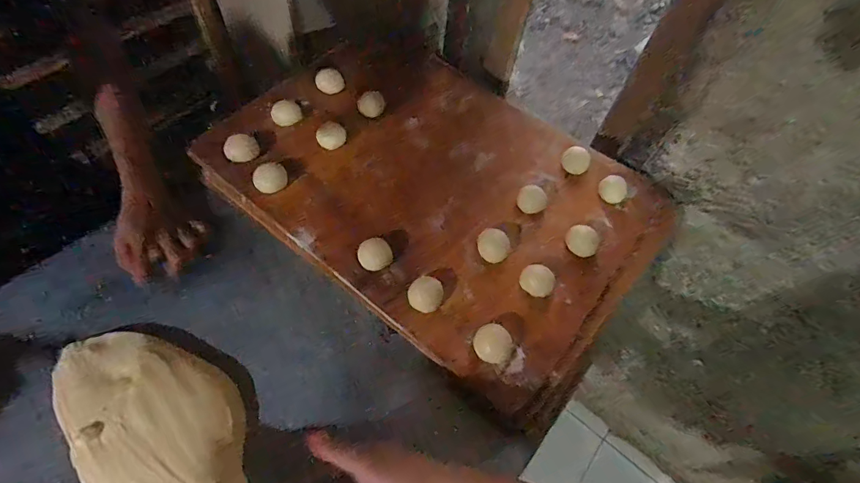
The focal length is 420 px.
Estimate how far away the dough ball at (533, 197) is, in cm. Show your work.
Edges: (516, 199), (548, 199)
Real span ≈ 4.7 cm
Span in the image = 548 − 516 = 32 px
Depth = focal length × real span / span in the image = 420 × 4.7 / 32 = 61.7 cm
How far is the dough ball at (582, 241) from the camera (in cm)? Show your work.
Edges: (564, 240), (600, 240)
Real span ≈ 5.0 cm
Span in the image = 600 − 564 = 36 px
Depth = focal length × real span / span in the image = 420 × 5.0 / 36 = 58.3 cm
